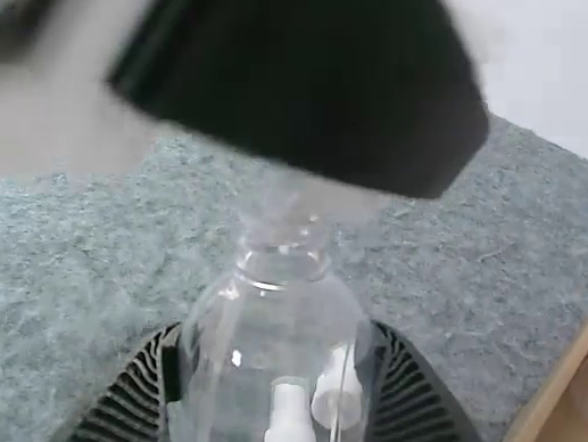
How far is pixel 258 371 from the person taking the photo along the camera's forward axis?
0.419 ft

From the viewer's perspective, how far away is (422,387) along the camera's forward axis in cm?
9.6

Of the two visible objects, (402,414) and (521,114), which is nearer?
(402,414)

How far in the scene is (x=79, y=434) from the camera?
0.261ft

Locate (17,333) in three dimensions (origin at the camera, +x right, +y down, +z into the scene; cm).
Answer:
(-13.3, 5.4, 24.7)

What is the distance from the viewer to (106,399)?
88mm

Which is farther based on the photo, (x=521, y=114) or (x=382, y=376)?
(x=521, y=114)

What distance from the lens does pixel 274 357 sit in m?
0.13

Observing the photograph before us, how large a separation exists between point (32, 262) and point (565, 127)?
0.41 meters

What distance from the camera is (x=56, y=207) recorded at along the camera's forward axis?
1.019 feet

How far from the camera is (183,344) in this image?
114 millimetres

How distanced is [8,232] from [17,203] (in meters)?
0.02

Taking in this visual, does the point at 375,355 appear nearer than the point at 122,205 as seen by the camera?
Yes

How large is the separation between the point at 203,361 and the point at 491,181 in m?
0.32

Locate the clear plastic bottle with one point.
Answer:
[271, 341]

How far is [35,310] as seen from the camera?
257 mm

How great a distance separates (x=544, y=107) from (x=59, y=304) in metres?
0.39

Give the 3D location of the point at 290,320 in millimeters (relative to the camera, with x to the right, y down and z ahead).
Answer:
(-1, 25, 130)
